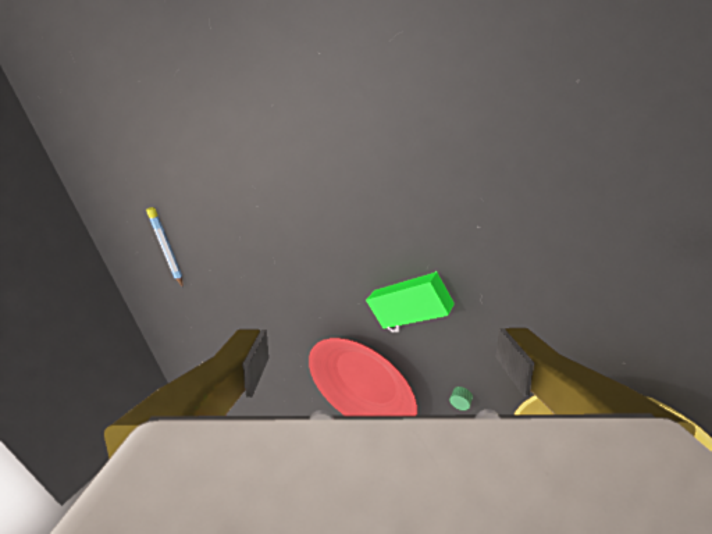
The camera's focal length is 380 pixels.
Operator: What is the Euclidean distance between point (345, 21) and the plate near (359, 380)?
Robot: Around 368 millimetres
Operator: What is the Euclidean distance between the block near (410, 301) and the pencil near (164, 244)?
Robot: Around 370 millimetres
Operator: What is the Euclidean distance between the cap near (460, 398) and point (348, 91)?
Robot: Around 301 millimetres
Operator: What is the Euclidean distance between point (314, 377) and point (519, 326)?
Robot: Around 265 millimetres
Operator: What is the Euclidean distance between point (235, 67) and point (248, 109)?
Robot: Around 34 millimetres
Operator: Does the camera see the block near (410, 301) at a greater distance than the pencil near (164, 244)? (Y/N)
Robot: N
Operator: the cap near (460, 398) vs the plate near (359, 380), which is further away
Robot: The plate
Operator: Which one is less deep in the scene, point (314, 377) or point (348, 91)?
Robot: Point (348, 91)
